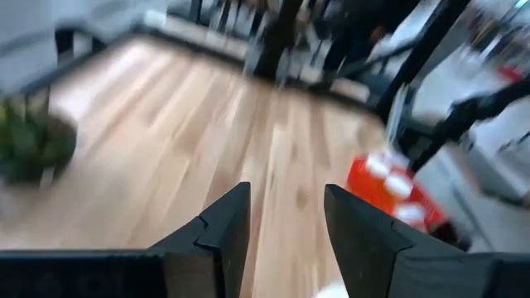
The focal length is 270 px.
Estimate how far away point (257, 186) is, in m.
0.448
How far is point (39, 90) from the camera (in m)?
0.446
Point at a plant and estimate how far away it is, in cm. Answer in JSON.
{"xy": [37, 136], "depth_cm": 28.0}
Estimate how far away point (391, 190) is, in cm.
44.7
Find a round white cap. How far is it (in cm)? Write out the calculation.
Position in the image: (398, 183)
Opposite edges: (387, 177), (411, 193)
Apparent size = √((411 − 387)² + (193 − 177)²) = 29 px
Real size ≈ 4.7 cm
Distance from the camera = focal length × real size ÷ apparent size = 270 × 4.7 ÷ 29 = 43.8 cm
